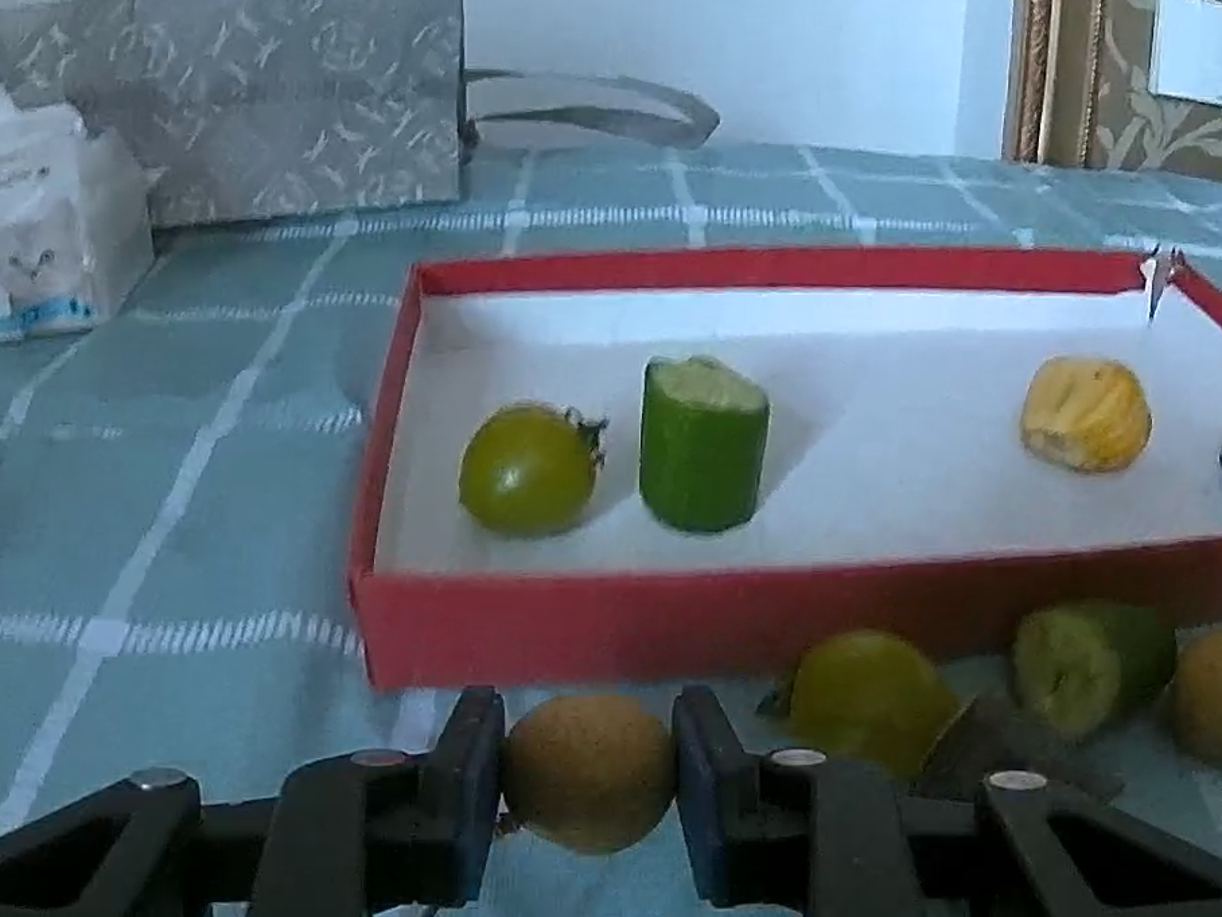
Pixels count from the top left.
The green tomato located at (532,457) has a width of 0.03 metres.
